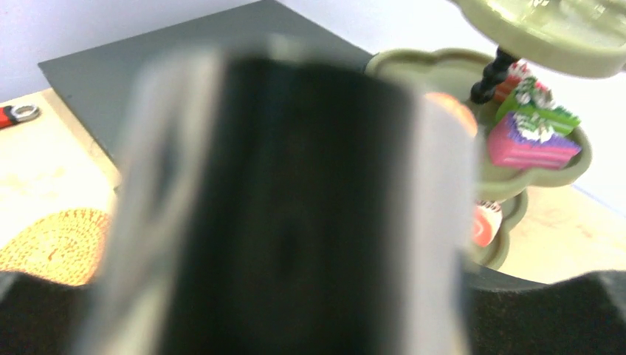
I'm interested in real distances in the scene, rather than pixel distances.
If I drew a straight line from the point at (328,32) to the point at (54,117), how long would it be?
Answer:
roughly 0.468m
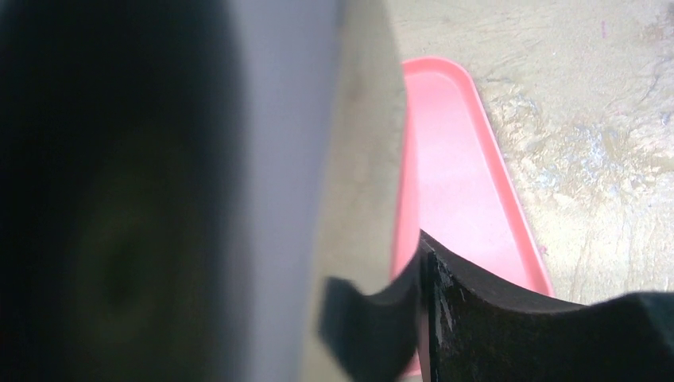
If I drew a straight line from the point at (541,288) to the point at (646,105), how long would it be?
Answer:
roughly 0.158m
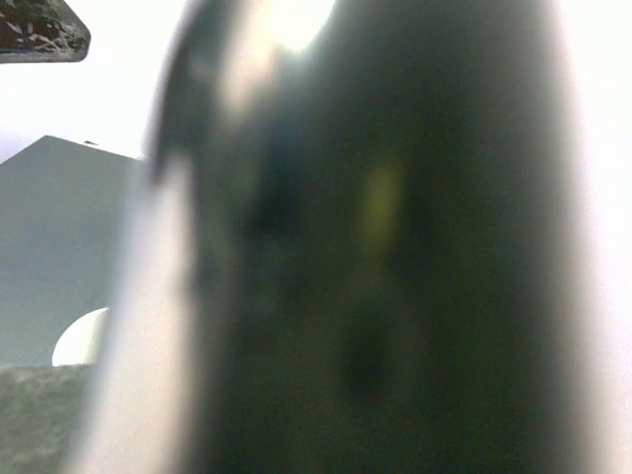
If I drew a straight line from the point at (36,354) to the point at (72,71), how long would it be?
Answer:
roughly 0.441m
